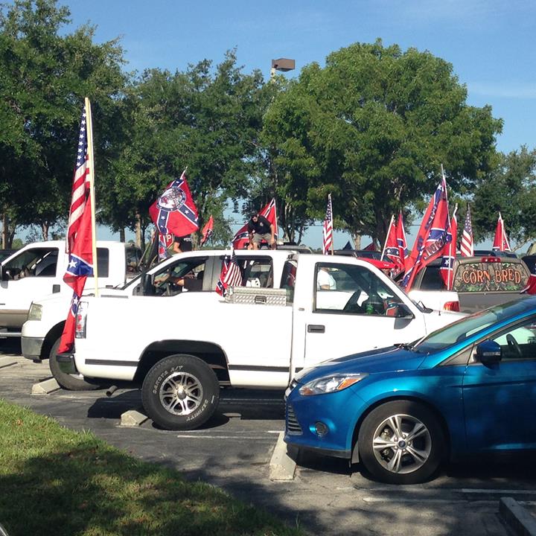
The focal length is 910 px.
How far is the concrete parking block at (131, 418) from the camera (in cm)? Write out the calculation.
Edge pixels: (120, 418), (147, 419)
True span ≈ 30.4 cm
Apparent span = √((147 - 120)² + (419 - 418)²) = 27 px
Distance from the camera = focal length · true span / apparent span = 910 · 30.4 / 27 = 1024.6 cm
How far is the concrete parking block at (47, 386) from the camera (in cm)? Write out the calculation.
Edge pixels: (31, 393), (58, 383)
True span ≈ 39.3 cm
Apparent span = √((58 - 31)² + (393 - 383)²) = 29 px
Distance from the camera = focal length · true span / apparent span = 910 · 39.3 / 29 = 1233.2 cm
